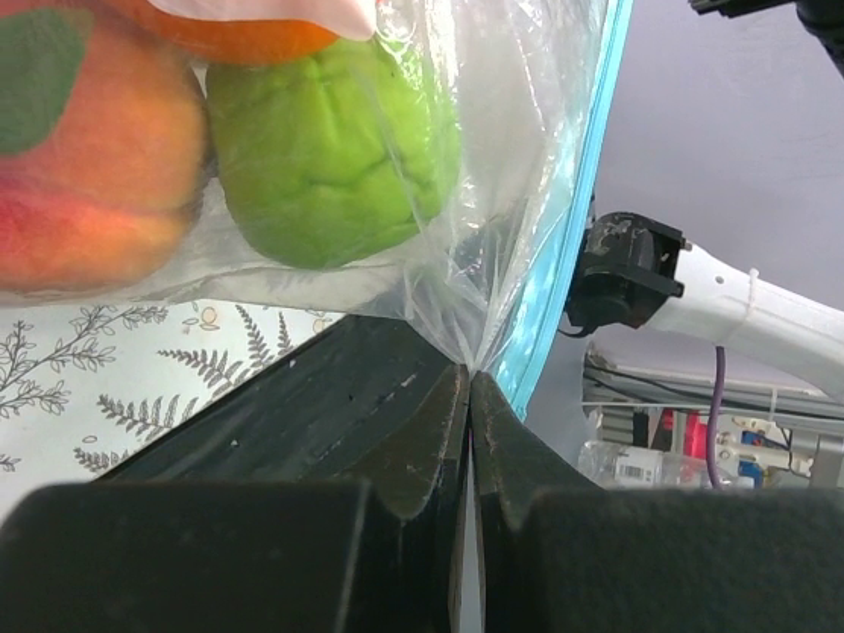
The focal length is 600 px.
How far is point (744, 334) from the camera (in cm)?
47.3
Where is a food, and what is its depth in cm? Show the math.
Pixel: (339, 148)
Edge pixels: (220, 177), (457, 130)
Size in pixels = √((457 - 220)² + (177 - 130)²) = 242 px
Actual size ≈ 5.8 cm
Depth = focal length · actual size / size in pixels = 600 · 5.8 / 242 = 14.4 cm
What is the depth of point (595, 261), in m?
0.463
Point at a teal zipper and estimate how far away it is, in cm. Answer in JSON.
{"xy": [521, 389], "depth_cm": 15.4}
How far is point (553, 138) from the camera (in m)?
0.160
